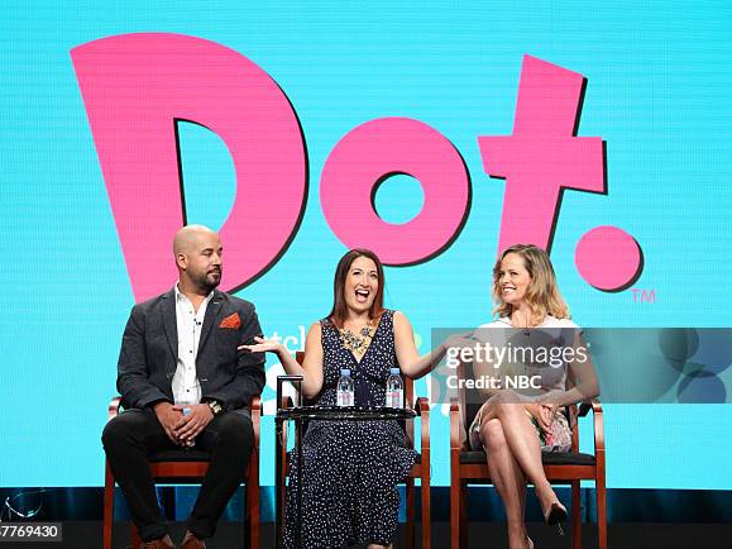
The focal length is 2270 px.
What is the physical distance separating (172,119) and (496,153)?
1580 mm

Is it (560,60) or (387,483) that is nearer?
(387,483)

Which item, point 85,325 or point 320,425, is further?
point 85,325

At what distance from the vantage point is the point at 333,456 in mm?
8531

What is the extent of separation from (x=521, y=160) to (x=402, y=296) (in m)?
0.88

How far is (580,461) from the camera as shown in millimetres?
8689

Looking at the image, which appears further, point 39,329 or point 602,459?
point 39,329

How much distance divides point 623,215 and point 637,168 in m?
0.24

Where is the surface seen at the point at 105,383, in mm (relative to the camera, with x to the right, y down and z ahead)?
(-1261, 530, 10974)

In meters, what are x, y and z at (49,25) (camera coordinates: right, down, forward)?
(-1.55, -1.22, 11.09)

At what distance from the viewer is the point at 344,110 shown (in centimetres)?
1106

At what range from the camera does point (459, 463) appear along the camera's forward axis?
882 cm

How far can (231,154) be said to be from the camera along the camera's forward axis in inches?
435

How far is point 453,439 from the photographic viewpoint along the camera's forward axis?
8751 mm

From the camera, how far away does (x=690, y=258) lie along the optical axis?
11.0m

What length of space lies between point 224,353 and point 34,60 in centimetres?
255

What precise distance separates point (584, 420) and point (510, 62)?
70.0 inches

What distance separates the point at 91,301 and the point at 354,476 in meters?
2.87

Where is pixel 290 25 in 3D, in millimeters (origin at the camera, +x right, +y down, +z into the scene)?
(-372, -1219, 11116)

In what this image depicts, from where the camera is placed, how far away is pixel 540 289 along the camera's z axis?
9.31m

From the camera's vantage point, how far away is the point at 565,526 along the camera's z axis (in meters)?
10.9
